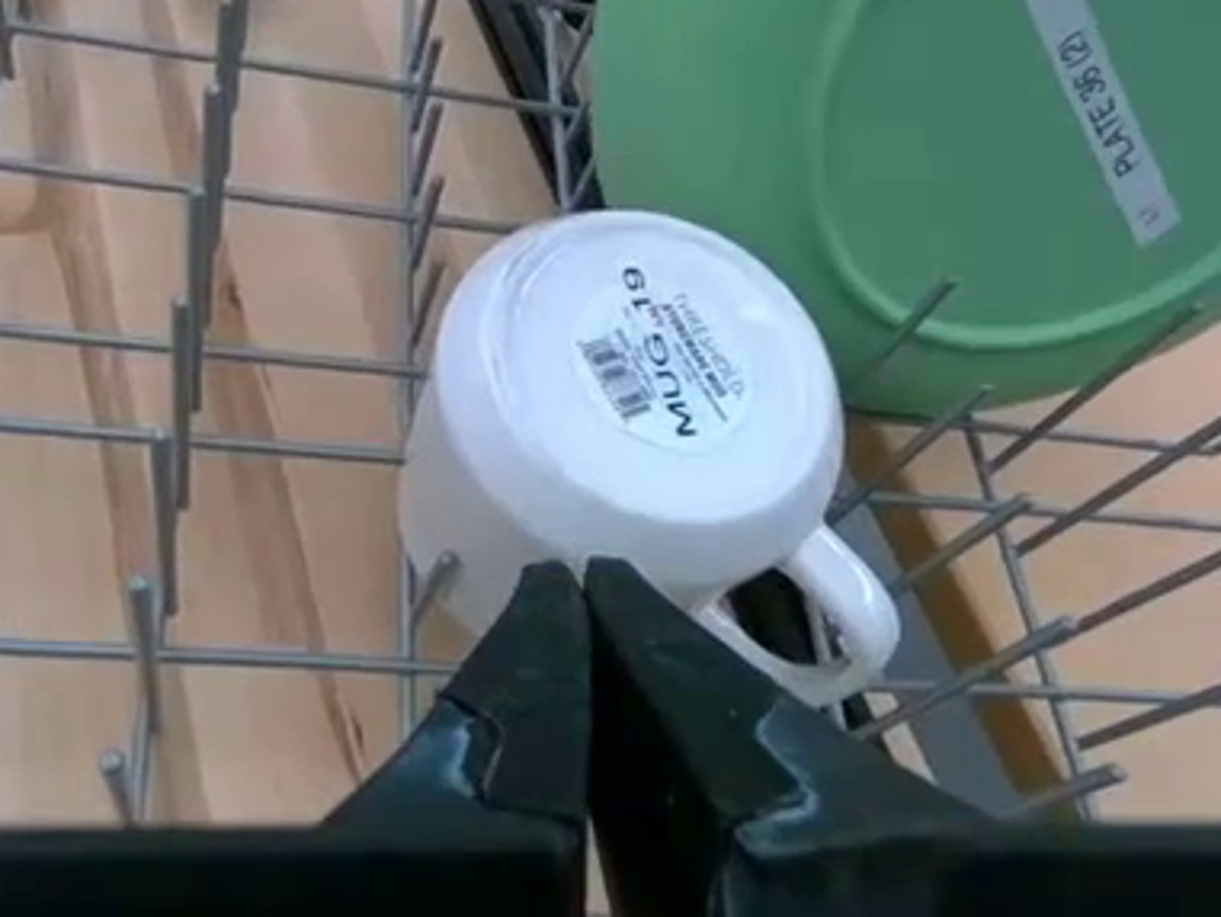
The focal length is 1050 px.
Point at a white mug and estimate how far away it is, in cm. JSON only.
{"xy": [626, 434], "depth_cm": 23.9}
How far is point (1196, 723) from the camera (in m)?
0.378
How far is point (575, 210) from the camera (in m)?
0.430
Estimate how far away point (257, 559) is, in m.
0.337
